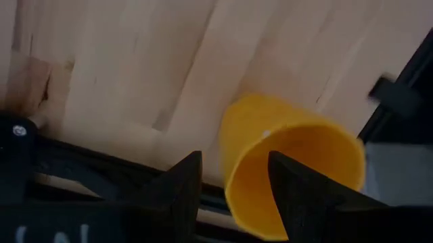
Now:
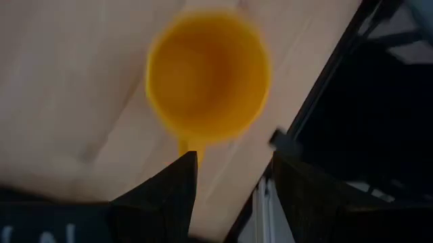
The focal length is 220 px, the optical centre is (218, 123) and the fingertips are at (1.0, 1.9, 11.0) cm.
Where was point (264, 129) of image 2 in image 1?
[365, 79]
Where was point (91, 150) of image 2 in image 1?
[163, 117]
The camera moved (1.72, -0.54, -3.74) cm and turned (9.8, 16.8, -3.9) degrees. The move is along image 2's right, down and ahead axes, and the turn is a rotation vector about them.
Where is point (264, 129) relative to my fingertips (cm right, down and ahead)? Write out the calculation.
Match in image 1: (365, 79)
Lens distortion: small
Corrected for the turn = (365, 79) rotated by (-9.8, -16.8, 3.9) degrees = (285, 127)
Shift in x = 285 - 264 = 21 px
Pixels from centre = 285 - 218 = 67 px
Depth = (focal length * move right - pixels from centre * move ahead) / shift = (220 * 1.72 - 67 * (-3.74)) / 21 = (378.4 - (-250.58)) / 21 = 628.98 / 21 = 30.0 cm
Right of the camera = (x - centre x) * depth / focal length = (264 - 218) * 30.0 / 220 = 6.3 cm
Down from the camera = (y - centre y) * depth / focal length = (129 - 123) * 30.0 / 220 = 0.8 cm
Offset = (right, down, depth) - fingertips = (6.3, 0.8, 30.0) - (1.0, 1.9, 11.0) = (5.3, -1.1, 19.0) cm
Between the fingers? no
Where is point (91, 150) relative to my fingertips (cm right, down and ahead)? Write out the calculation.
Match in image 1: (163, 117)
Lens distortion: small
Corrected for the turn = (163, 117) rotated by (-9.8, -16.8, 3.9) degrees = (85, 150)
Shift in x = 85 - 91 = -6 px, too small to triangulate
Depth: about 22.1 cm
Right of the camera = (x - centre x) * depth / focal length = (91 - 218) * 22.1 / 220 = -12.8 cm
Down from the camera = (y - centre y) * depth / focal length = (150 - 123) * 22.1 / 220 = 2.7 cm
Offset = (right, down, depth) - fingertips = (-12.8, 2.7, 22.1) - (1.0, 1.9, 11.0) = (-13.8, 0.8, 11.1) cm
Between the fingers? no
